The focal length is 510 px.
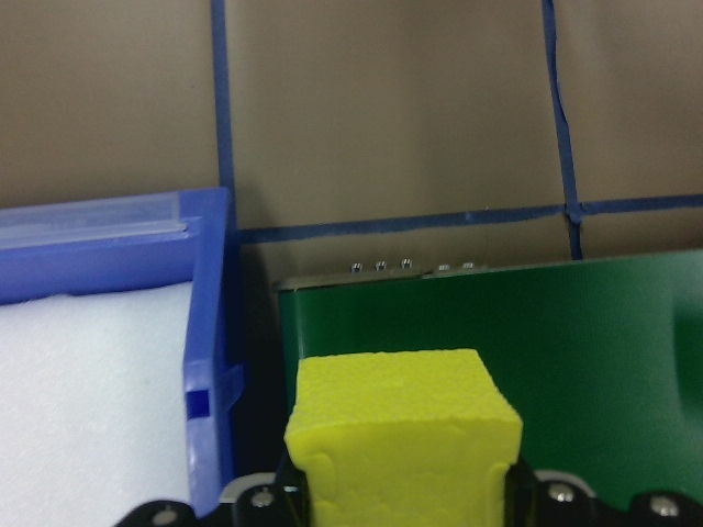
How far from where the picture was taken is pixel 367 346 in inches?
10.34

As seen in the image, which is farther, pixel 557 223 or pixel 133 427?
pixel 557 223

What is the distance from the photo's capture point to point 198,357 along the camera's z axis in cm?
19.5

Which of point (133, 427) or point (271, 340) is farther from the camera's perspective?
point (271, 340)

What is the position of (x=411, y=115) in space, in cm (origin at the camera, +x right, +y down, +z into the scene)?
(3.9, -10.5, 35.8)

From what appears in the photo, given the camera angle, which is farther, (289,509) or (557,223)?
(557,223)

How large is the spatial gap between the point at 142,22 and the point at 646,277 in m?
0.361

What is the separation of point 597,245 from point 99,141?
0.348 meters

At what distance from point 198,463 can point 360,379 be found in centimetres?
8.5

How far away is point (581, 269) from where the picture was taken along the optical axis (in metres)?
0.280

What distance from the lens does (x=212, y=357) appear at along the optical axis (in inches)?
7.75

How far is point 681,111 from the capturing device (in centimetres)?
37.8

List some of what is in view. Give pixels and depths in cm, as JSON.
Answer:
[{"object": "yellow block", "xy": [403, 434], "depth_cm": 12.4}]

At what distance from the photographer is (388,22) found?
0.366m

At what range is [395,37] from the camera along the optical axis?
365mm

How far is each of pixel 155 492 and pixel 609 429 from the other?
247mm

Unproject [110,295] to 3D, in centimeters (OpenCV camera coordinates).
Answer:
(-14.0, 1.8, 29.0)

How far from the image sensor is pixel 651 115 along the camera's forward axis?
1.233 feet
